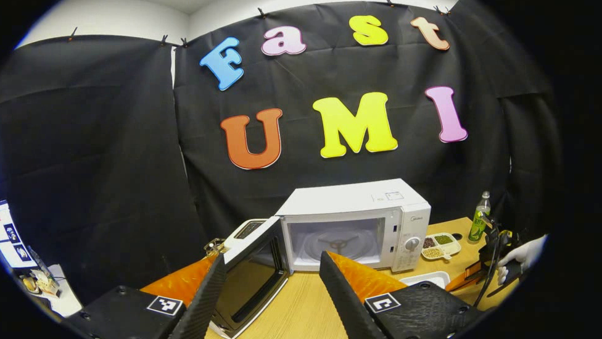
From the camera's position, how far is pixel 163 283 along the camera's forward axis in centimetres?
7.4

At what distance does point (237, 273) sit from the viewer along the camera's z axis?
1.031 ft

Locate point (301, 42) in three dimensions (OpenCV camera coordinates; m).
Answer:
(0.028, -0.698, 0.778)

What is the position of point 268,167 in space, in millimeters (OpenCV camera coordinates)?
(-146, -9, 865)

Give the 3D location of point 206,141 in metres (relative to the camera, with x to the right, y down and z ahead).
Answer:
(-0.458, -0.160, 0.872)

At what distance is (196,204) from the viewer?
0.926 m

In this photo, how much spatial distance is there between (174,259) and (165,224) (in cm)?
22.7

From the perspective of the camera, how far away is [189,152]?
878mm

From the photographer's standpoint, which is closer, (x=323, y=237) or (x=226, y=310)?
(x=226, y=310)

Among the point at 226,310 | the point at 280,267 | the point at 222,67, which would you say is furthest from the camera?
the point at 222,67

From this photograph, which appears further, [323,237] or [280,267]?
[323,237]

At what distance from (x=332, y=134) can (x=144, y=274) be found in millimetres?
1195

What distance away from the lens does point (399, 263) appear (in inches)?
16.90

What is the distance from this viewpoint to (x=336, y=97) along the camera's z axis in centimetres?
80.7

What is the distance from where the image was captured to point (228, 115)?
86.1cm

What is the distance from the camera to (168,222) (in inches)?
30.78

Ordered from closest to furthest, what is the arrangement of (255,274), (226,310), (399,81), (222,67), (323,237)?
(226,310) < (255,274) < (323,237) < (399,81) < (222,67)

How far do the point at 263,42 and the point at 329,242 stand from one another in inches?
41.66

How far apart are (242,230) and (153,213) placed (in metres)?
0.523

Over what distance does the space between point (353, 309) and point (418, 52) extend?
1078 millimetres

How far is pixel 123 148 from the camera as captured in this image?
0.608 metres

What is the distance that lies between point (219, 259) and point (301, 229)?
0.514m

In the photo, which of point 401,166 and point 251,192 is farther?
point 251,192
